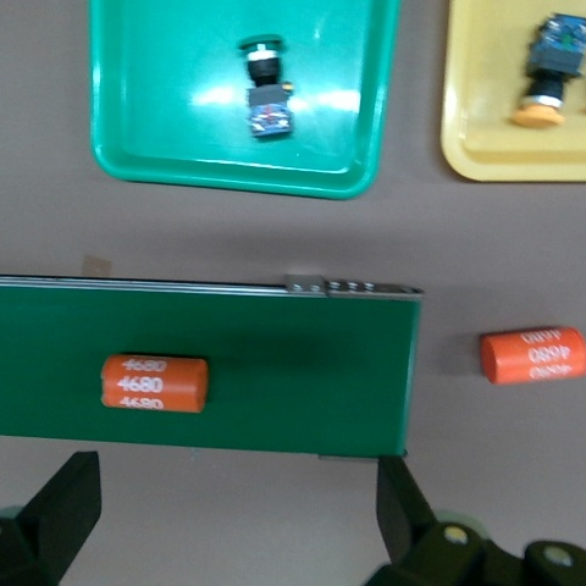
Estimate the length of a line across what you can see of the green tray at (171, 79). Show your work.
True span ~ 25.1 cm
Edge pixels: (92, 99), (385, 99)
Span in the image = 385 - 92 = 293 px
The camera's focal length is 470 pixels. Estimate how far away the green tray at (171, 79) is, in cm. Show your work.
Distance = focal length * true span / span in the image = 470 * 25.1 / 293 = 40.3 cm
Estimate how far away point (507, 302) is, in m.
0.455
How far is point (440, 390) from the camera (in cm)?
48.3
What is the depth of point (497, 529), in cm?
52.3
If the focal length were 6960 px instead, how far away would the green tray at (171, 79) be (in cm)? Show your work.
Distance = focal length * true span / span in the image = 6960 * 25.1 / 293 = 596.2 cm
